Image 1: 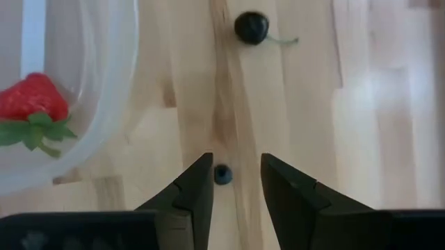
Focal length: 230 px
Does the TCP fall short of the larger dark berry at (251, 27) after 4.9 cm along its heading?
yep
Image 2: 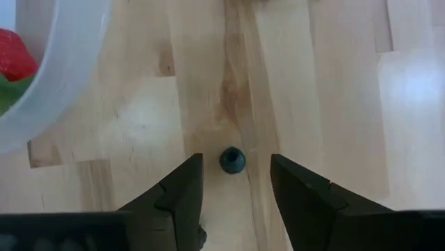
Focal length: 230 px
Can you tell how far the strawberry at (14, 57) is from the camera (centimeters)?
about 10.4 cm
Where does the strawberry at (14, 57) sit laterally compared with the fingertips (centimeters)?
10.6 cm left
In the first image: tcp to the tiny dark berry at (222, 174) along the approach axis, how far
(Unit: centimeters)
about 5.6 cm
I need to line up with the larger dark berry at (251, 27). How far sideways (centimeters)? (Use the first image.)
1.1 cm right
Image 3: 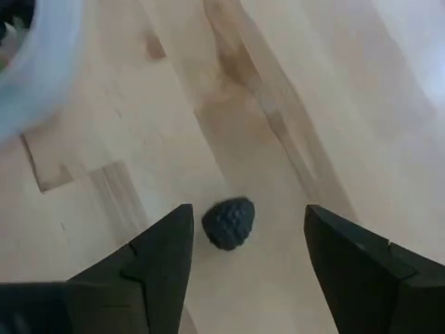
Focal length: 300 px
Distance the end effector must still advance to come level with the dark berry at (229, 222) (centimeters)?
about 2.8 cm
